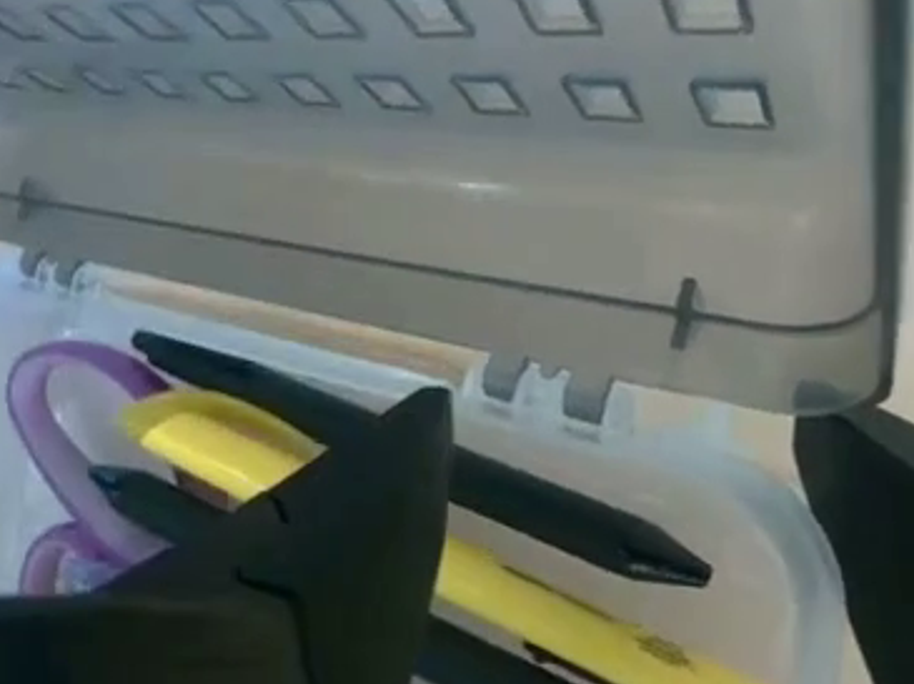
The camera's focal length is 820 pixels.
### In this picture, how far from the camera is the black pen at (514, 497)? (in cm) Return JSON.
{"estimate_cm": 16.2}

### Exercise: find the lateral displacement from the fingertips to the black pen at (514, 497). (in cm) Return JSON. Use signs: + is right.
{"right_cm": -2.1}

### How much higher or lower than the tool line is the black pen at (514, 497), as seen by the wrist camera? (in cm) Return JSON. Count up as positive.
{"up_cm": -3.9}

